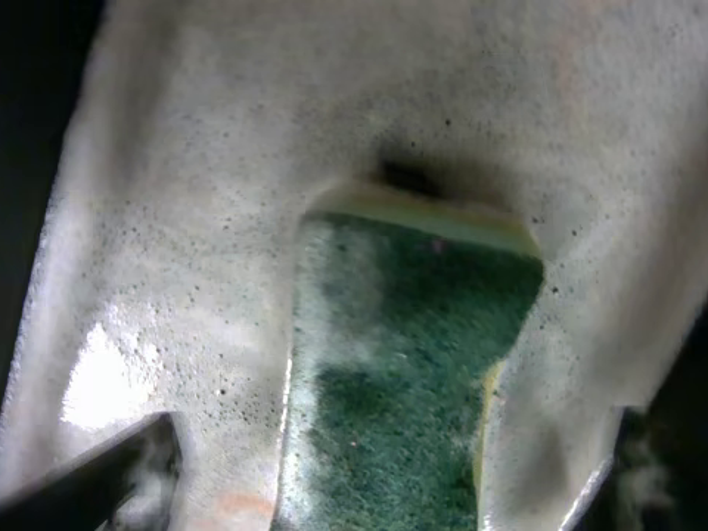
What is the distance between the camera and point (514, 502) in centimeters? 13.5
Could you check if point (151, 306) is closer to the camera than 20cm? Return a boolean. true
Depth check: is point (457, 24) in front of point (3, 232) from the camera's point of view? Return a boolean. true
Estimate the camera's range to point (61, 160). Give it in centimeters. 14.5
